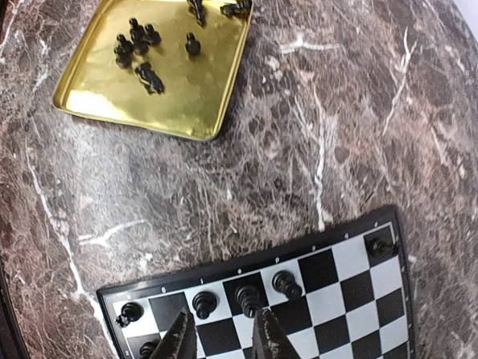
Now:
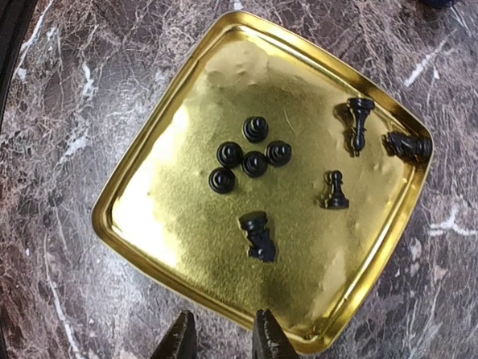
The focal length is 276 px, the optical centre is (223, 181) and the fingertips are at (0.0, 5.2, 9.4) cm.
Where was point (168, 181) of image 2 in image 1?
[95, 72]
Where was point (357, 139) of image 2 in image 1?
[198, 15]
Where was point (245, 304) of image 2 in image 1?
[151, 120]
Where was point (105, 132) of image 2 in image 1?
[57, 65]
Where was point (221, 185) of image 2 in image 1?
[124, 63]
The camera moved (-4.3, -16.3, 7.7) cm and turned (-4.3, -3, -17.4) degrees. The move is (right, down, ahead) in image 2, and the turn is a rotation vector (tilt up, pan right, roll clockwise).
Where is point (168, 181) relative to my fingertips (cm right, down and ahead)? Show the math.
Match in image 1: (95, 72)
Lens distortion: too large to triangulate
Estimated depth ≈ 16.7 cm
Right of the camera = (x - centre x) × depth / focal length = (168 - 223) × 16.7 / 276 = -3.3 cm
Down from the camera = (y - centre y) × depth / focal length = (181 - 181) × 16.7 / 276 = 0.0 cm
From the fingertips = (right, down, depth) - fingertips = (-3.3, 0.0, 16.7) - (0.0, 5.2, 9.4) = (-3.3, -5.2, 7.3) cm
Would closing now pinch that exact spot? no
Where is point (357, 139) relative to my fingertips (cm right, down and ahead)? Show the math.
Match in image 1: (198, 15)
Lens distortion: too large to triangulate
Estimated depth ≈ 16.1 cm
Right of the camera ≈ 8.6 cm
Down from the camera ≈ -2.7 cm
From the fingertips = (right, down, depth) - fingertips = (8.6, -2.7, 16.1) - (0.0, 5.2, 9.4) = (8.6, -7.9, 6.7) cm
Would closing now pinch that exact spot? no
